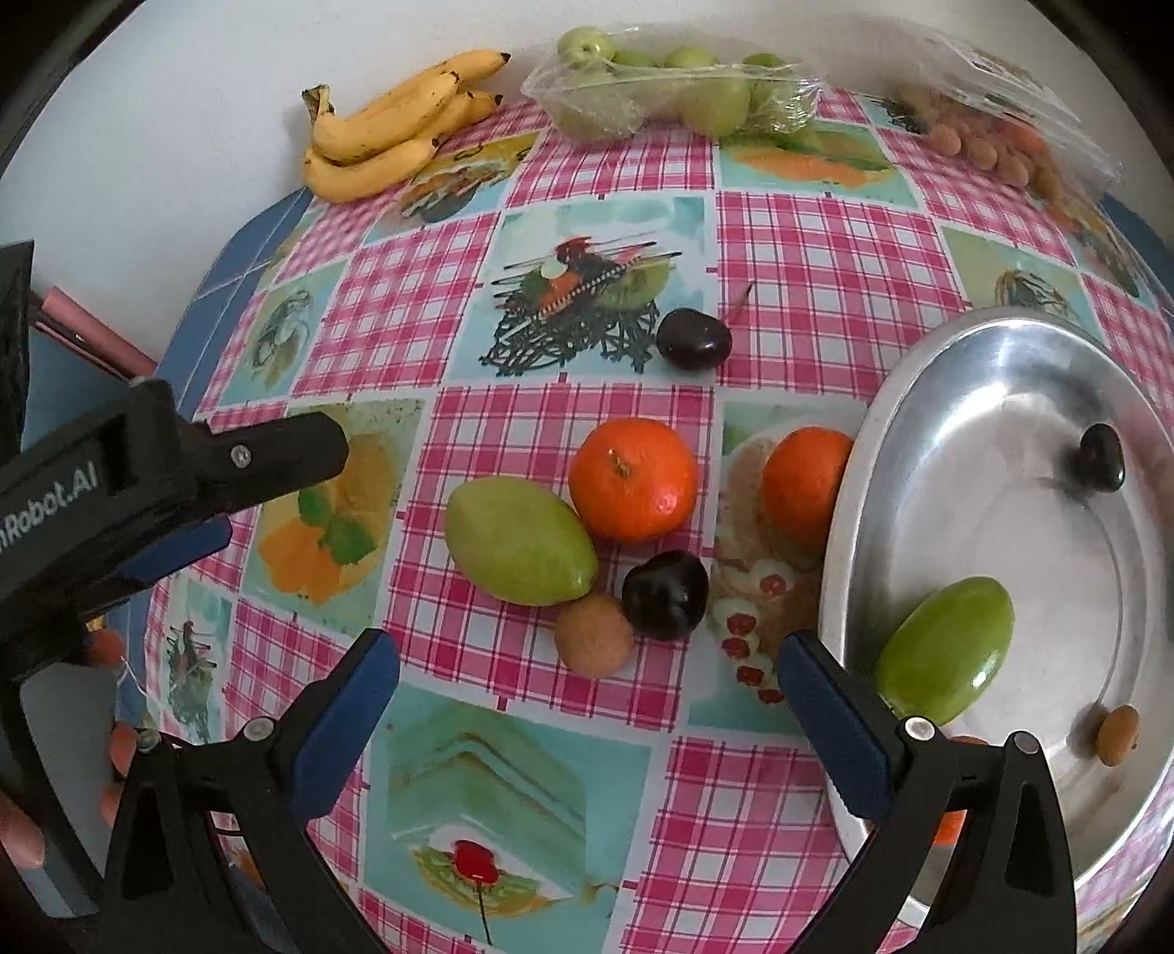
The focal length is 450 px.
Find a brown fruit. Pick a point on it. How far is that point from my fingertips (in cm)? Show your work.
Where the fingertips would meet: pixel (588, 628), depth ≈ 12.9 cm
Brown fruit: pixel (593, 634), depth ≈ 13.0 cm
Ahead = object depth - fingertip depth = 13.0 - 12.9 = 0.1 cm
Right of the fingertips ≈ 0.1 cm
Down from the fingertips ≈ 0.2 cm
Distance = √(ahead² + right² + down²) = √(0.1² + 0.1² + 0.2²) = 0.2 cm
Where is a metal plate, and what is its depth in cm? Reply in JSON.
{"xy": [955, 485], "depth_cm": 12.4}
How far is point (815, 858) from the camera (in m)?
0.105
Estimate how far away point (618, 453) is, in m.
0.130
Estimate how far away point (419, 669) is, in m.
0.165
